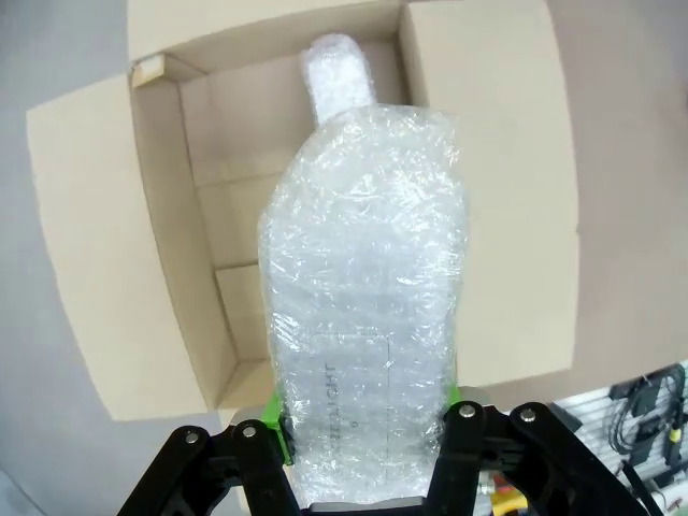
1. Is the cardboard box seen at (108, 247) or point (439, 26) the nearer one?
point (439, 26)
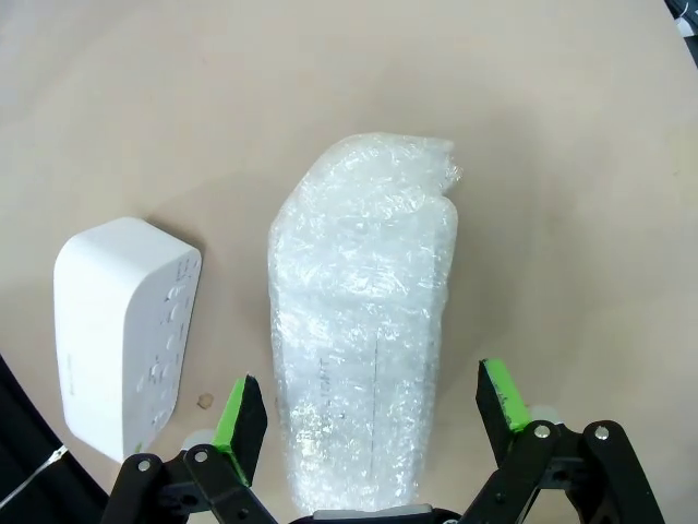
2. Is point (48, 127) or the wrapped clock seen at (365, 316) the nearer one?
wrapped clock seen at (365, 316)
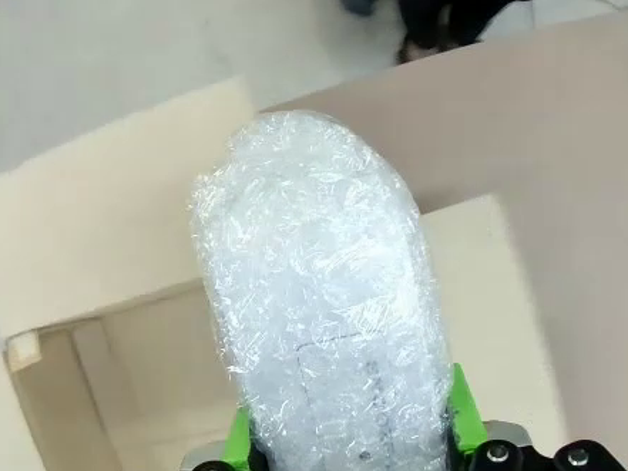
3. Is the wrapped clock seen at (315, 293) or point (443, 143) the nearer one?
wrapped clock seen at (315, 293)
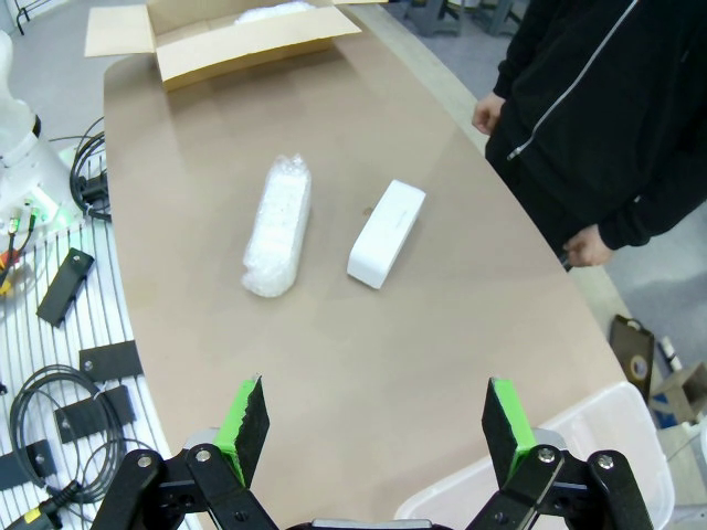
4. Is point (537, 145) or the unwrapped clock seen at (388, 233) the nearer one?
unwrapped clock seen at (388, 233)
